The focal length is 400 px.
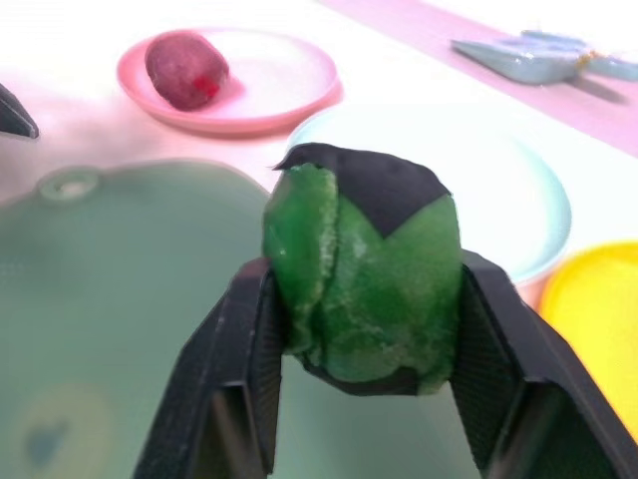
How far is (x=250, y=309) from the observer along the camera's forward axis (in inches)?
2.68

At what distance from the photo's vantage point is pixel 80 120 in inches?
12.23

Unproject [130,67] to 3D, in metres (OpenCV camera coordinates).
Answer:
(-0.167, -0.156, 0.355)

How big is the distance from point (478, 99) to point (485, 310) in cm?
39.0

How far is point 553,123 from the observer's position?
0.378 meters

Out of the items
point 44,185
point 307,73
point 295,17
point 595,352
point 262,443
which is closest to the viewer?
point 262,443

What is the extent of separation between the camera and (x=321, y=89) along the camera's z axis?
36.2cm

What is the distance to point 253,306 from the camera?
6.9cm

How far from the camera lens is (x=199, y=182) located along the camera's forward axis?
0.877 ft

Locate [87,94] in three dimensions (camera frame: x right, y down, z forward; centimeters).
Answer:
(-19.7, -12.5, 33.8)

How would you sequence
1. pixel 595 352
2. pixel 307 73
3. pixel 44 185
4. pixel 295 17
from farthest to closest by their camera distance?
1. pixel 295 17
2. pixel 307 73
3. pixel 44 185
4. pixel 595 352

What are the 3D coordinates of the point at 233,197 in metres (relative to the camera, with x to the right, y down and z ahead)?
(-0.053, -0.027, 0.259)

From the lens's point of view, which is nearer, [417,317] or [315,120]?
[417,317]

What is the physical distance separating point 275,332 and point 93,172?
245 millimetres

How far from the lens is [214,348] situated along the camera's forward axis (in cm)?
6.3

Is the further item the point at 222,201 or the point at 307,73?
the point at 307,73

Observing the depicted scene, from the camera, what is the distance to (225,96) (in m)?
0.351

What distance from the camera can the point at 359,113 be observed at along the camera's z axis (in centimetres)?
33.1

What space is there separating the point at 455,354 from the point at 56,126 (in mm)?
339

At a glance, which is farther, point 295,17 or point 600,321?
point 295,17

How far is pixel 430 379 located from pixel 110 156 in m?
0.280

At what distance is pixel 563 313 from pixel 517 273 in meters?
0.030
